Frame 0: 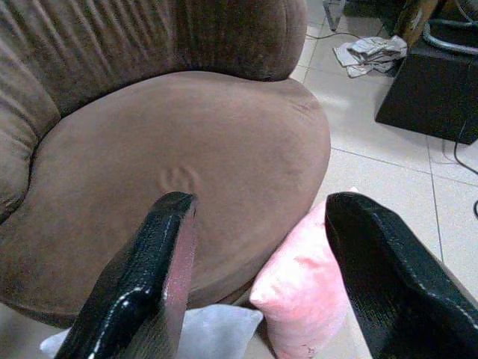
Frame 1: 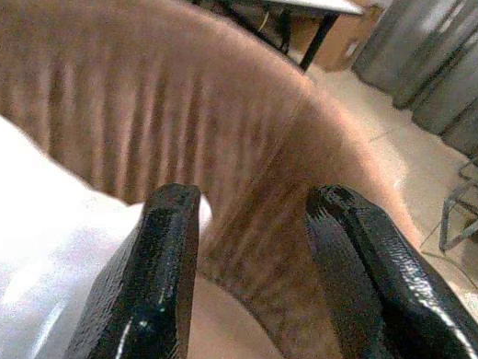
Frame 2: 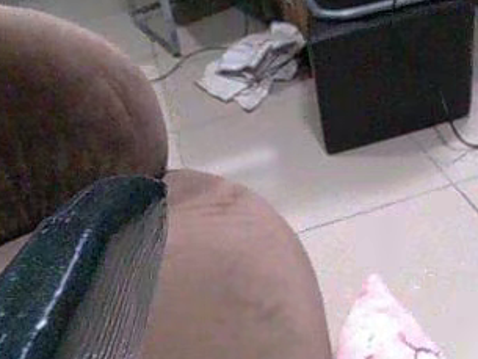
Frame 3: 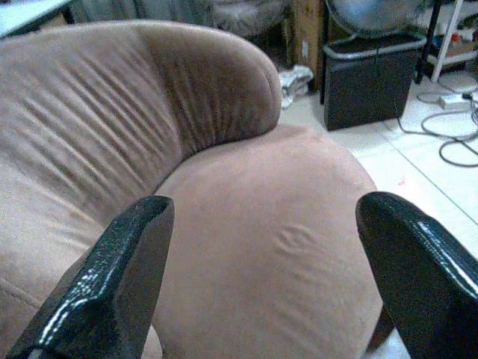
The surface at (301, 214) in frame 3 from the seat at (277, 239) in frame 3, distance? 7.2 cm
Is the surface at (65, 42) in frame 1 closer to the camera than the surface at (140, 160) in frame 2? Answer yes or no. Yes
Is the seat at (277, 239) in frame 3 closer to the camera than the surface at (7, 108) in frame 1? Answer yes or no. No
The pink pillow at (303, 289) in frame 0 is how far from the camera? 47.2 cm
